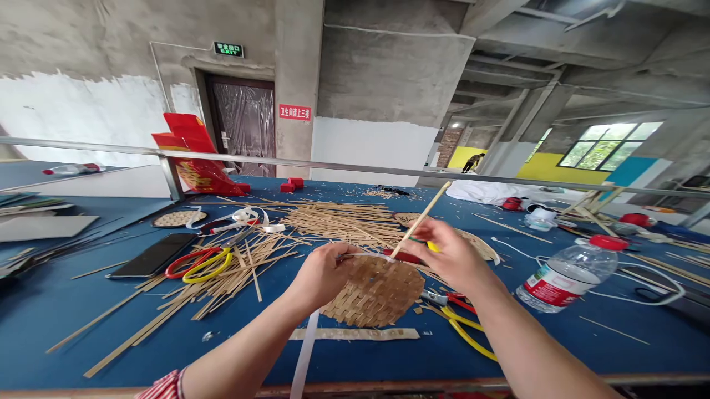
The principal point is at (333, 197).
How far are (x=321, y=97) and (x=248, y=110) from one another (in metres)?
1.122

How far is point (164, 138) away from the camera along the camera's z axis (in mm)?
623

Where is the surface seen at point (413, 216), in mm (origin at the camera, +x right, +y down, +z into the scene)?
(355, 112, 776)

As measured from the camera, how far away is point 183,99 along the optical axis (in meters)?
2.287

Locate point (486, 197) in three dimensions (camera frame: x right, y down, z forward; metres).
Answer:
(1.031, -0.007, 1.176)

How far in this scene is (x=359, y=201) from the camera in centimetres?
93.9

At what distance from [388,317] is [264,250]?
0.335m

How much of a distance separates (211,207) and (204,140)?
1.184ft

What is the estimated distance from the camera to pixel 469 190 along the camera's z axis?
4.019 feet

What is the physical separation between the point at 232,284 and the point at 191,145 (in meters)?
0.678

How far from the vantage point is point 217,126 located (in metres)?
2.758

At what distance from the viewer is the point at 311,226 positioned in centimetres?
61.5

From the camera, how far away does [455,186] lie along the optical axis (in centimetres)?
127.0

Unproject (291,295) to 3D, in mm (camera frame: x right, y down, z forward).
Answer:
(-46, 142, 189)

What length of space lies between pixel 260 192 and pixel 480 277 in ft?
3.127

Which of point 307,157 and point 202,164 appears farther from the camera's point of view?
point 307,157

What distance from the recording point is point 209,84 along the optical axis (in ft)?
7.741

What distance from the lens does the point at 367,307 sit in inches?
10.98

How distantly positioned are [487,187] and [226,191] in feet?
5.192
